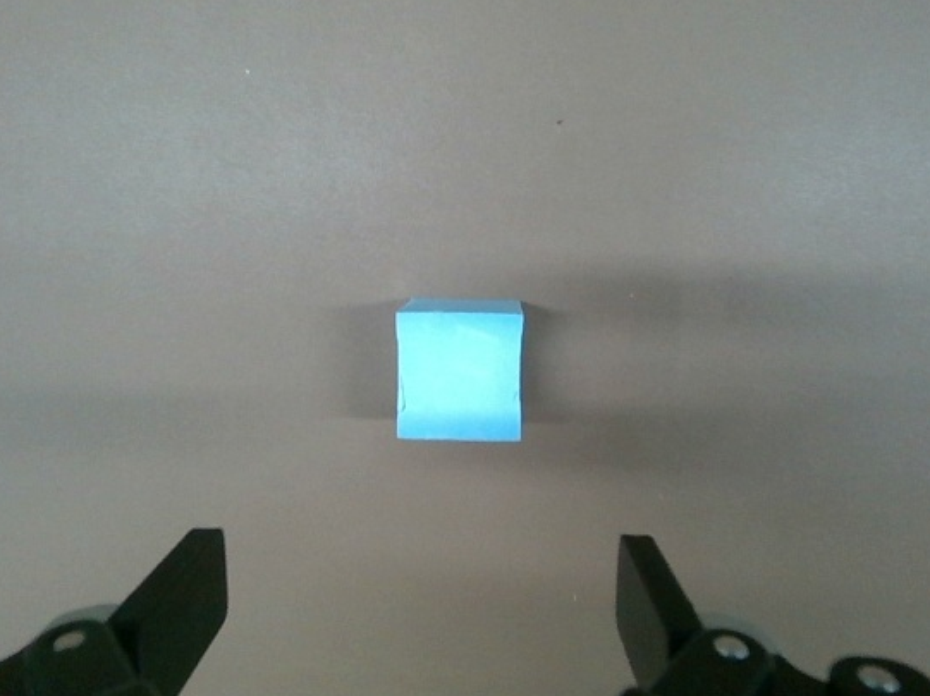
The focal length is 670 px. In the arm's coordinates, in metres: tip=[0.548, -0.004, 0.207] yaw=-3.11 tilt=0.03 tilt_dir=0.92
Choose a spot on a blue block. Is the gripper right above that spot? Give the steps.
Blue block: at (456, 344)
Spot straight below the gripper: (448, 418)
Error right in the picture ≈ 0.004 m
Error up in the picture ≈ 0.035 m
Picture right, in the arm's axes = (cos(yaw), sin(yaw)) = (cos(-3.11), sin(-3.11)) = (-1.000, -0.032)
Picture up, in the arm's axes = (-sin(yaw), cos(yaw)) = (0.032, -1.000)
Move = error right · picture right + error up · picture up = 0.004 · (-1.000, -0.032) + 0.035 · (0.032, -1.000) = (-0.003, -0.035) m
New position = tip + move = (0.548, -0.004) + (-0.003, -0.035) = (0.545, -0.039) m
Distance to move = √((-0.003)² + (-0.035)²) = 0.035 m
Lined up (within 0.02 m)? 0.035 ≥ 0.02, so no
